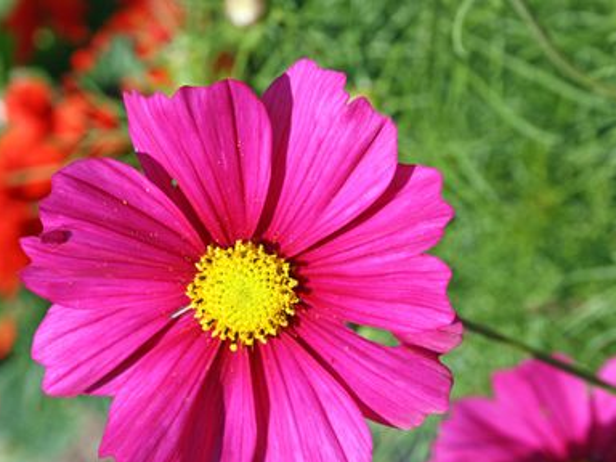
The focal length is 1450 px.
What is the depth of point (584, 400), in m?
0.30
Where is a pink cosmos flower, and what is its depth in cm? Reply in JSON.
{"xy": [246, 291], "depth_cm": 23.9}
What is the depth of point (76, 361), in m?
0.23
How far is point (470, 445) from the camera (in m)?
0.29
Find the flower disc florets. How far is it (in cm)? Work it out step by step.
Position in the image: (243, 294)
Endpoints: (194, 278), (292, 308)
Span in the image = √((292 - 194)² + (308 - 278)²) = 102 px
Actual span ≈ 1.7 cm
Depth = focal length × actual span / span in the image = 1450 × 1.7 / 102 = 24.2 cm
